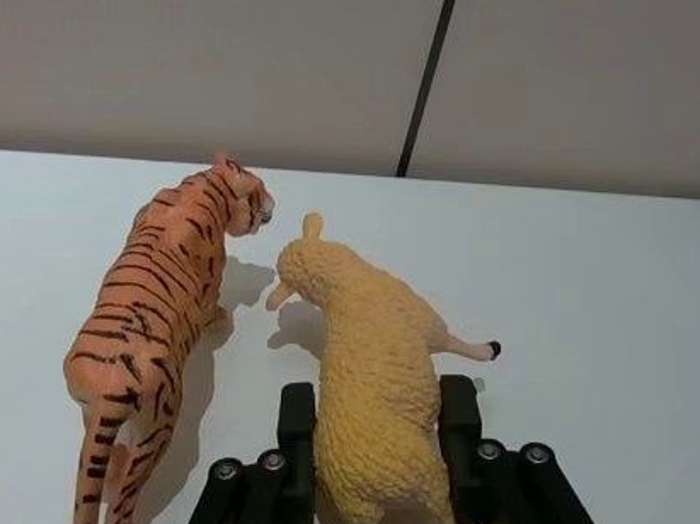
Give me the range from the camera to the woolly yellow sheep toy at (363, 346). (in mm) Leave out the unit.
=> 171
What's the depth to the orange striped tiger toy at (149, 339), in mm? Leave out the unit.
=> 140
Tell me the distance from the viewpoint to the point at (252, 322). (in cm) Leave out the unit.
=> 22.0
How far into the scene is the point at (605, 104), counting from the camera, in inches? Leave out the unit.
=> 11.7
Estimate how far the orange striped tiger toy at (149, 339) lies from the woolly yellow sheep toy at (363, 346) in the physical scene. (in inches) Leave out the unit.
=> 2.2
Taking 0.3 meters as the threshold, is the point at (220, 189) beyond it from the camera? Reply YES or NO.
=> NO
